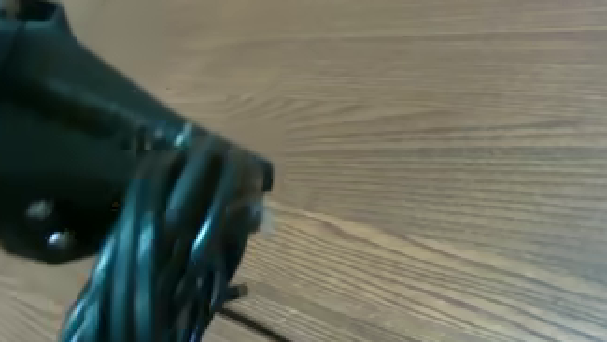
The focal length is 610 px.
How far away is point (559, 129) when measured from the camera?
44.4 centimetres

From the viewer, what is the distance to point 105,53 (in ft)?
3.050

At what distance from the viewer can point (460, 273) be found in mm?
404

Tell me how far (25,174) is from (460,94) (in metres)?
0.419

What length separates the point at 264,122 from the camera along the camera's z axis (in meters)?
0.618

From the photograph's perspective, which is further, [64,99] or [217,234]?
[64,99]

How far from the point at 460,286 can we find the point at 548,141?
0.422 feet

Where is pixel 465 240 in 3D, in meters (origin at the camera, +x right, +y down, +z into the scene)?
(0.112, 0.048, 0.419)

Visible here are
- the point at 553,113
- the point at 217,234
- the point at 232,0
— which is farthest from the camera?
the point at 232,0

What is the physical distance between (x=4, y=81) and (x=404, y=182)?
1.172ft

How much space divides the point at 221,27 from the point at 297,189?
35.3 centimetres

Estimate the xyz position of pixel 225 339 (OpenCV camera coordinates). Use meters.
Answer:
(-0.061, 0.130, 0.460)

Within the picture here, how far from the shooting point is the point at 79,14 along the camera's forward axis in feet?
3.423

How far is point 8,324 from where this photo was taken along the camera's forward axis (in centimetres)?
60.3

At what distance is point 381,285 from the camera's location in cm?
42.8

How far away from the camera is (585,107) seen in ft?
1.467

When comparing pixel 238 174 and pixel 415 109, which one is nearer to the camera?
pixel 238 174

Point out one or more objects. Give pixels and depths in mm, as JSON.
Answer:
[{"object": "coil", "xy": [139, 320], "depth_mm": 121}]
